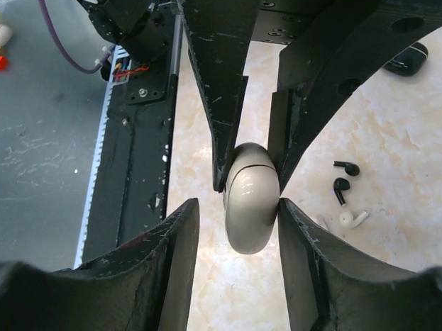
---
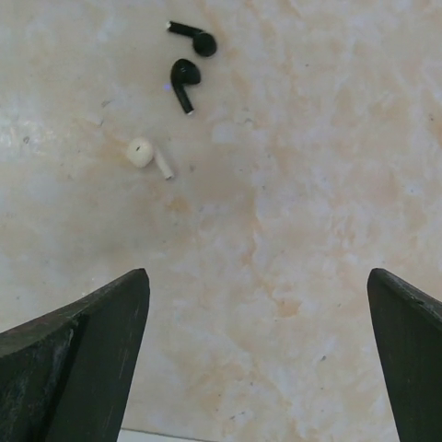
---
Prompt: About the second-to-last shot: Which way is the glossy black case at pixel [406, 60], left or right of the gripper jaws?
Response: Right

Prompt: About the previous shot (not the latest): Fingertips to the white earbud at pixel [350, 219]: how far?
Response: 21.9 centimeters

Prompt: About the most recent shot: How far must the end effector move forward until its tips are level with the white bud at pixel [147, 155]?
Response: 10.5 centimeters

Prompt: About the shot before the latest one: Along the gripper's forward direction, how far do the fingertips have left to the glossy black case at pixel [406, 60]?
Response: 24.8 centimeters

